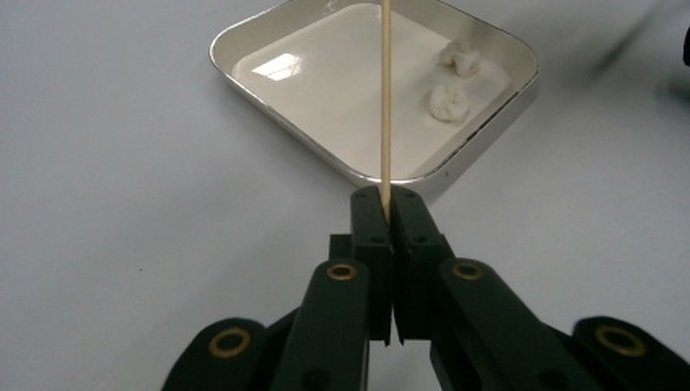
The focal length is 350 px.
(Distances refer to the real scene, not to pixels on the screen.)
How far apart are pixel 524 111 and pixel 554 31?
10.0 centimetres

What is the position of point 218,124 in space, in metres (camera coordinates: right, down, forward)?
(-0.068, -0.038, 0.188)

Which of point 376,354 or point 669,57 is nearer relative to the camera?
point 376,354

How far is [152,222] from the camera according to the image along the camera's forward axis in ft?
0.50

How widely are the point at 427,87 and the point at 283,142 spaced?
0.306ft

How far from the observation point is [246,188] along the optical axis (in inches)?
6.54

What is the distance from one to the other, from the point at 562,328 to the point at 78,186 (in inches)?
8.51

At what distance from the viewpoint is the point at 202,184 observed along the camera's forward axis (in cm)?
16.6

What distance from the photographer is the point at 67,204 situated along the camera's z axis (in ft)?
0.51

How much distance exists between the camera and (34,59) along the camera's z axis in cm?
21.2

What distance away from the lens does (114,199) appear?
0.522 ft

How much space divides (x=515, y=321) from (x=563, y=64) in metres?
0.24

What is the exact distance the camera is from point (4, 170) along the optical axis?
0.17m

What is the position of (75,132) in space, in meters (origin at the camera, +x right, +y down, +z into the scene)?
(-0.139, -0.033, 0.181)

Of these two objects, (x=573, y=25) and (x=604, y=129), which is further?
(x=573, y=25)

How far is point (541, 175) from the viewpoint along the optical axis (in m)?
0.18

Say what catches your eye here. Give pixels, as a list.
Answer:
- skewer [386,98]

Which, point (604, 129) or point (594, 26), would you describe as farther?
point (594, 26)
